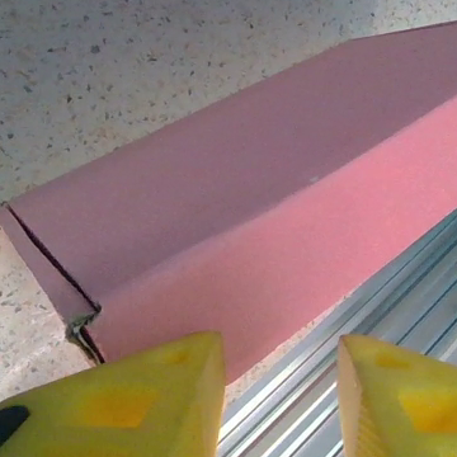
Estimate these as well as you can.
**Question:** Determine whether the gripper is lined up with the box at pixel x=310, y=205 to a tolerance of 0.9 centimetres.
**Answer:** No.

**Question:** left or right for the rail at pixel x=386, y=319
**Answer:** right

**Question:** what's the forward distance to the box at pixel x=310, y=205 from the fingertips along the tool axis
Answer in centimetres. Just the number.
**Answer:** 2.5

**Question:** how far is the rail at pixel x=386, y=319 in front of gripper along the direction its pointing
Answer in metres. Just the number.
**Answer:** 0.184

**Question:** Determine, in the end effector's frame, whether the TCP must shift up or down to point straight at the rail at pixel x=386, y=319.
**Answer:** down

